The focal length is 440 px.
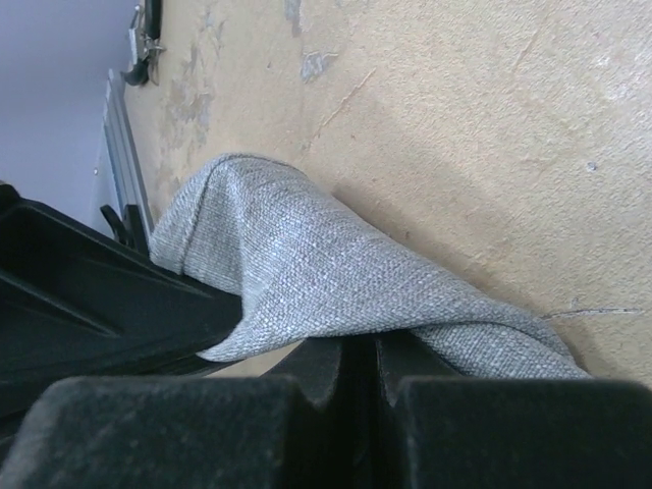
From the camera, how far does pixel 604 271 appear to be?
0.310ft

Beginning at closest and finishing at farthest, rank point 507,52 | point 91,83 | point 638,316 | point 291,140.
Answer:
point 638,316
point 507,52
point 291,140
point 91,83

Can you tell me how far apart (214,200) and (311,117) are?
3.16 inches

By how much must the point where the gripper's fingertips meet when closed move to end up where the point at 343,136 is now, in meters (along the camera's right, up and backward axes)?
(-0.005, 0.061, -0.028)

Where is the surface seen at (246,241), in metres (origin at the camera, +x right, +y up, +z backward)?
(-0.022, 0.001, -0.128)

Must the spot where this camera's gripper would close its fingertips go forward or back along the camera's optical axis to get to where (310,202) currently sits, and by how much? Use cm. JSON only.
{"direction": "back", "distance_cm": 2.0}

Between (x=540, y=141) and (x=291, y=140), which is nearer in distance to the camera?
(x=540, y=141)

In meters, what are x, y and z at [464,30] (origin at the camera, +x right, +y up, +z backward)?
(0.040, 0.063, -0.126)

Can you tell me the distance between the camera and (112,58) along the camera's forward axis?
54.4 cm

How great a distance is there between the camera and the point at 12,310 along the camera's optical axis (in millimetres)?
132

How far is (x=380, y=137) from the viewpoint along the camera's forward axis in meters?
0.158

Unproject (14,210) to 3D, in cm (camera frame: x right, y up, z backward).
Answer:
(-9.2, 1.0, -14.0)

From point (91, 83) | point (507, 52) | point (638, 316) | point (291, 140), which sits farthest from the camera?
point (91, 83)

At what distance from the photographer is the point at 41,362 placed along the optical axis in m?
0.117

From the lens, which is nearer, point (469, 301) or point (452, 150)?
point (469, 301)

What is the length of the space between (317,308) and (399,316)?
20 millimetres

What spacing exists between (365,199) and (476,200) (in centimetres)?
5.1

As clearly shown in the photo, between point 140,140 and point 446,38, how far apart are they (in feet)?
1.315

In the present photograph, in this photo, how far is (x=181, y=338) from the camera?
0.409 ft

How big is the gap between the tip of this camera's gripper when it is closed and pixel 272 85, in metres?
0.130

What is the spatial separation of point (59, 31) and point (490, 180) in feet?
1.797

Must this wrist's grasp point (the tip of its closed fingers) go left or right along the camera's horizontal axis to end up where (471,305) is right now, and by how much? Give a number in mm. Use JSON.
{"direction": "right", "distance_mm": 21}

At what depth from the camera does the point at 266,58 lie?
0.756ft

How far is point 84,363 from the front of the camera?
0.117 meters

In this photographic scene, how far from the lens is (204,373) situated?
0.134 meters
